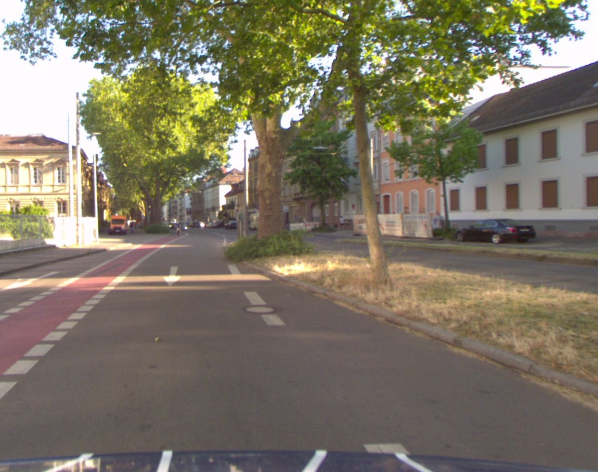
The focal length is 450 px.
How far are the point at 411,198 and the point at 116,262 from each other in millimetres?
35606

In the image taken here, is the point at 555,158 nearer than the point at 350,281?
No

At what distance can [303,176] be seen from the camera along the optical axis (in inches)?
2155

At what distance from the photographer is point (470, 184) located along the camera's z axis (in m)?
41.7

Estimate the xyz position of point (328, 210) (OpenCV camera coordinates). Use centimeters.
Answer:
(319, -339, 6529)

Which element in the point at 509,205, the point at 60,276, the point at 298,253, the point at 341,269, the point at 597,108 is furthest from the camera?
the point at 509,205

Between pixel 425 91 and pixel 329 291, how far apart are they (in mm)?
4232

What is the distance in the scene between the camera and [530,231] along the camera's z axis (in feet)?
100

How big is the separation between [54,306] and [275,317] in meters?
4.52

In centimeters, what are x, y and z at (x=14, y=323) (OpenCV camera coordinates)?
(-485, 155, 686)

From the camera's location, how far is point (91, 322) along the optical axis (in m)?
7.05

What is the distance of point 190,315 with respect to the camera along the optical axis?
7649 mm

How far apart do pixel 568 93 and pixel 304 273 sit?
101 feet

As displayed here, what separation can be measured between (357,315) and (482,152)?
35590 mm

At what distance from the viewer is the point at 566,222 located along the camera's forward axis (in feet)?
113

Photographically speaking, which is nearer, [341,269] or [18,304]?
[18,304]

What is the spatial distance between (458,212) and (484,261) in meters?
24.5

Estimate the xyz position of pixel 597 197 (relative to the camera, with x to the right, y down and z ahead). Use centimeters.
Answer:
(1645, -231, 3272)

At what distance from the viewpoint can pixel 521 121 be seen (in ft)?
118

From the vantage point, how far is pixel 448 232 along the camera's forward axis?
3685 cm

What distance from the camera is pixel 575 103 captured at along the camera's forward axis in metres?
33.2

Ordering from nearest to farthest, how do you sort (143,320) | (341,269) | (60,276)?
(143,320), (341,269), (60,276)

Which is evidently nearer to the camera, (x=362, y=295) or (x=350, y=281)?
(x=362, y=295)
